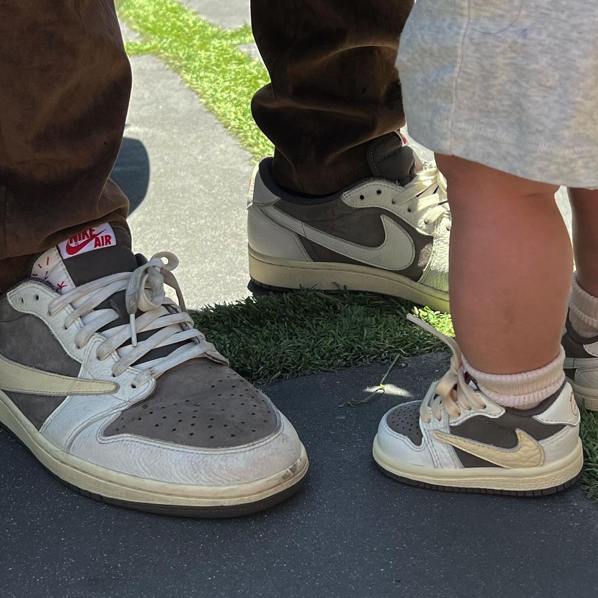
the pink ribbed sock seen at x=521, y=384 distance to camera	78.6 cm
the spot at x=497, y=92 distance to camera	69.3 cm
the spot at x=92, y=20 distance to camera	84.0 cm
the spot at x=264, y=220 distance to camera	113.0 cm
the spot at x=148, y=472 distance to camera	81.1 cm
